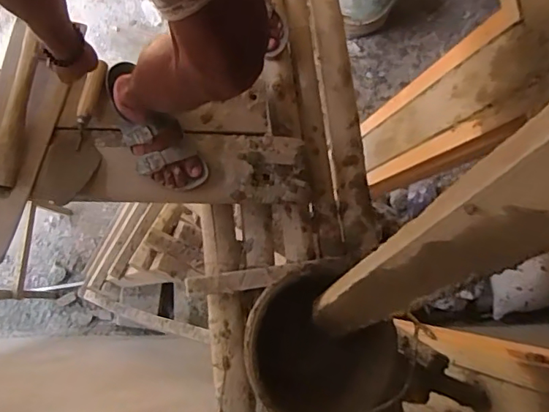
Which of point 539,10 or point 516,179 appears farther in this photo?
point 539,10

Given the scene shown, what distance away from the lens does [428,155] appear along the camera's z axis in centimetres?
127.6

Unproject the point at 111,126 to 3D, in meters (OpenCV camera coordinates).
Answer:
(-0.311, -0.150, 0.906)

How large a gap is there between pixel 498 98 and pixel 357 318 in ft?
1.82

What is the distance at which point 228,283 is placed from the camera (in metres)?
0.97

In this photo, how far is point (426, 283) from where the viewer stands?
49.5 cm

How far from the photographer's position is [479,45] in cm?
106.9

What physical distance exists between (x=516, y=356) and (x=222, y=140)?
681mm

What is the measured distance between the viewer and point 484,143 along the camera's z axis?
1066 millimetres

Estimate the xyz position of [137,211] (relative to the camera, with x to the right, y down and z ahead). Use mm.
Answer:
(-502, 15, 1783)

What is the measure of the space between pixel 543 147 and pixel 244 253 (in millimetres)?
774

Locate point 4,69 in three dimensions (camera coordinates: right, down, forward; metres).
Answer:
(-0.498, -0.251, 0.835)

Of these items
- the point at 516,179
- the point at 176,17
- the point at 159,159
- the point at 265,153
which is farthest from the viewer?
the point at 265,153

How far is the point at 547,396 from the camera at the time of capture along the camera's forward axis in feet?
3.21

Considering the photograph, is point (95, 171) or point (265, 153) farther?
point (265, 153)

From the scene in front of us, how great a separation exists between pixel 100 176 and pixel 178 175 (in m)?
0.14

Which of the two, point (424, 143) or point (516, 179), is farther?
point (424, 143)

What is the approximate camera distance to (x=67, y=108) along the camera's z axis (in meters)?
0.90

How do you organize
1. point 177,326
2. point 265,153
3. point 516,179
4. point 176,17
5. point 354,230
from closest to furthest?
1. point 516,179
2. point 176,17
3. point 265,153
4. point 354,230
5. point 177,326

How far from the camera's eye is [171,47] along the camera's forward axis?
54.5 centimetres

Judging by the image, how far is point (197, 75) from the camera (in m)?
0.52

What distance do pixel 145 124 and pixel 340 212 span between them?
451mm

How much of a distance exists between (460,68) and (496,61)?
0.423ft
